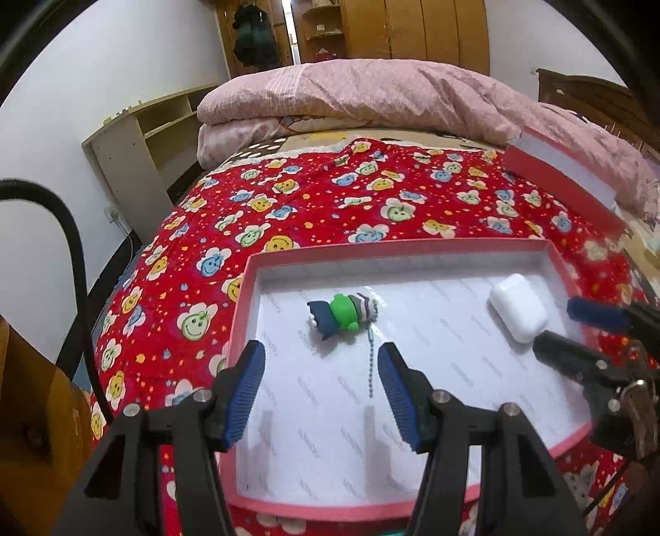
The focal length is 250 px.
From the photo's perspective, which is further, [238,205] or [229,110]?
[229,110]

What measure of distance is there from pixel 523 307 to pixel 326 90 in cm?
66.6

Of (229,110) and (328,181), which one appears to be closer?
(328,181)

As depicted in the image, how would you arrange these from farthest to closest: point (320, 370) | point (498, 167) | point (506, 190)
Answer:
point (498, 167), point (506, 190), point (320, 370)

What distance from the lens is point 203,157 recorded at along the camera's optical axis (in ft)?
2.100

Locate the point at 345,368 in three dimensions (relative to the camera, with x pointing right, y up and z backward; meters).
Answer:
(0.018, -0.059, -0.162)

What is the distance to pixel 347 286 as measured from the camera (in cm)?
19.9

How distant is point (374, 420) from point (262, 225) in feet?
0.730

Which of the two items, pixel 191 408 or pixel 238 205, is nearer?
pixel 191 408

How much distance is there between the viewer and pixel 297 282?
202 mm

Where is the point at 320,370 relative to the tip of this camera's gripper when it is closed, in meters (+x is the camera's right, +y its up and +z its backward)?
(0.001, -0.026, -0.033)

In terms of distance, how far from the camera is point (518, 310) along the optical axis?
0.476 ft

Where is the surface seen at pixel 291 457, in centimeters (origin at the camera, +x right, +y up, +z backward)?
(-1.8, -11.1, -13.1)

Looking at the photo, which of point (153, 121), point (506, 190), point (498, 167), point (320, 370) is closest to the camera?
point (320, 370)

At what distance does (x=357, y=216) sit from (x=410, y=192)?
0.095 metres

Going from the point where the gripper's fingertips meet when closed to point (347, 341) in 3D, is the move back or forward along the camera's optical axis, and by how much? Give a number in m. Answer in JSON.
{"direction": "forward", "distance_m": 0.043}

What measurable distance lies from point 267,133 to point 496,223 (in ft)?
1.967

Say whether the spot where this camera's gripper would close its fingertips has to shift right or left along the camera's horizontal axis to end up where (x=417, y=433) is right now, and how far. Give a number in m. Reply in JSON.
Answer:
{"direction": "right", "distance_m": 0.030}

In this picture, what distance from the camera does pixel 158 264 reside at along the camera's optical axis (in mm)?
257

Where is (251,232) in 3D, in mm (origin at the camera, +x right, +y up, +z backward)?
(-74, 53, -267)

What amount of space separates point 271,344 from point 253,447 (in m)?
0.077

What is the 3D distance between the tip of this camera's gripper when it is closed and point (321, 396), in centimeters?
4.6

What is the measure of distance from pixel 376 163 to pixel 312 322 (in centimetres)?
29.5

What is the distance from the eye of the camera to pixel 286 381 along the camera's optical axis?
0.528 feet

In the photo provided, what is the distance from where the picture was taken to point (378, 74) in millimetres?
521

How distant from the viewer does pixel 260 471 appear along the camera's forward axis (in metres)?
0.126

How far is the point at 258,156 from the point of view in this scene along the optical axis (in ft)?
1.655
